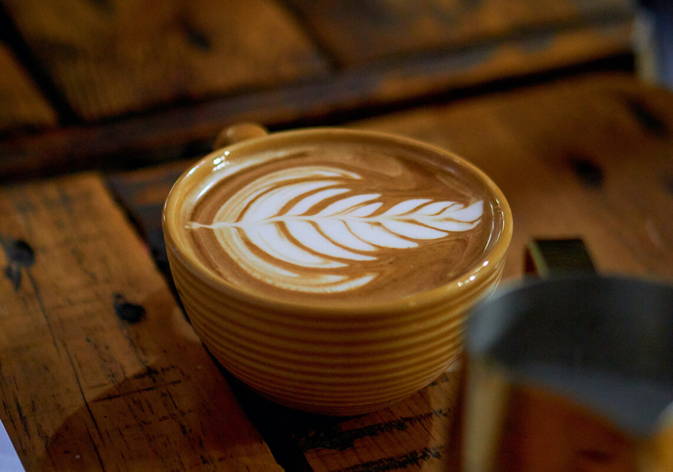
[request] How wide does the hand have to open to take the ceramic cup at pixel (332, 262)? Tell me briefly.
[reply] Edge to edge, the ceramic cup at pixel (332, 262) spans 10.4cm.
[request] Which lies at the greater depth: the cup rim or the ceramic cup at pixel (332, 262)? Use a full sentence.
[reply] Of the cup rim and the ceramic cup at pixel (332, 262), the camera is farther from the ceramic cup.
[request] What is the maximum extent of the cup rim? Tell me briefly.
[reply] Measured end to end, the cup rim is approximately 10.1cm.
